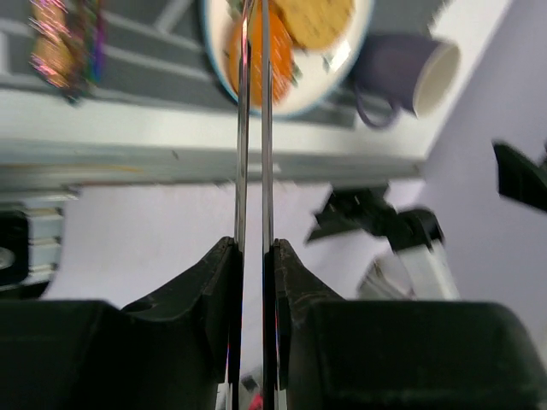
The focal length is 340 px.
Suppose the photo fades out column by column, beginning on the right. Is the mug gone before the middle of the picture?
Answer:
yes
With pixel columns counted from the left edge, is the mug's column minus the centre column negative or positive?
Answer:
positive
